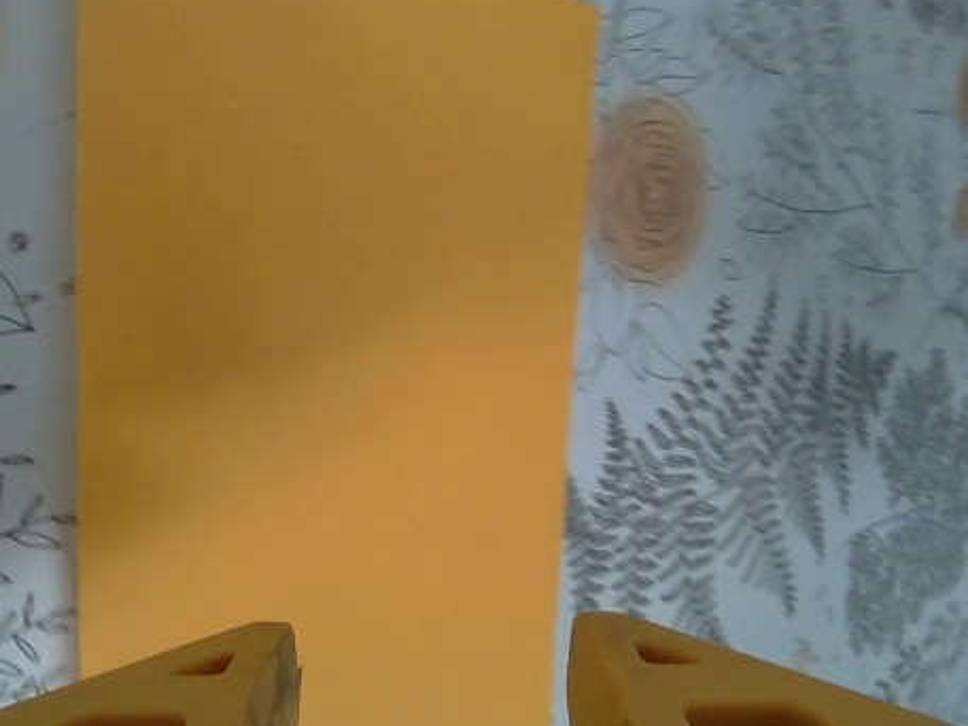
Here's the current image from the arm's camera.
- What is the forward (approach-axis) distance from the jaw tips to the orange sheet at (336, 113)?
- 59 mm.
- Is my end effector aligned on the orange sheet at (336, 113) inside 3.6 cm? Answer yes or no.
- No.
